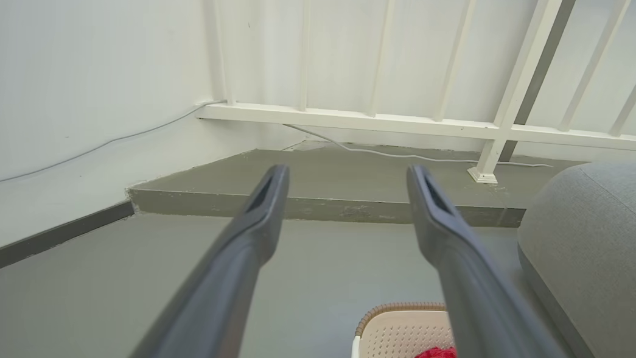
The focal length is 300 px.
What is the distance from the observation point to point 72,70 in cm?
54.0

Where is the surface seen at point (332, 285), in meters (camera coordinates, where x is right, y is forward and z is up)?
(0.030, 0.631, -0.220)

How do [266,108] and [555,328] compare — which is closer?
[555,328]

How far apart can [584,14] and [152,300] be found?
128.8 centimetres

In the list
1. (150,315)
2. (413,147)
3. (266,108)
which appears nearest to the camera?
(150,315)

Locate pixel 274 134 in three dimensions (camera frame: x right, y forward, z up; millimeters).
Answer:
(-138, 940, 139)

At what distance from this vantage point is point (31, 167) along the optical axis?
57.1cm

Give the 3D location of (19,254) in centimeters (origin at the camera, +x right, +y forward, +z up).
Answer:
(-61.1, 62.6, -15.6)

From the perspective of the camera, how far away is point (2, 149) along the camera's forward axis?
52.6cm

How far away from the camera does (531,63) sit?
26.86 inches

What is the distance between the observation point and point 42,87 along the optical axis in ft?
1.716

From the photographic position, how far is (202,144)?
0.808 meters

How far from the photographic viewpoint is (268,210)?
0.304 feet

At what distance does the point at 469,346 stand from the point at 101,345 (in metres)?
0.638

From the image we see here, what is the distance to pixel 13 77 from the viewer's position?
1.601 ft

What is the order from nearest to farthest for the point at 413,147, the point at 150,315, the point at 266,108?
the point at 150,315, the point at 266,108, the point at 413,147

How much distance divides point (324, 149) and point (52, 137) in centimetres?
65.5

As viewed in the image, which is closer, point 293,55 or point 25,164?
point 25,164

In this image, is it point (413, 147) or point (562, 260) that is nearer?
point (562, 260)

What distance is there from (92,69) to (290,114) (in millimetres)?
408

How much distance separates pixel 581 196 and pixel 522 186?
0.416m

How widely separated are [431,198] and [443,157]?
96.7 cm

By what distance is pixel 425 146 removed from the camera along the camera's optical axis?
1.023 metres
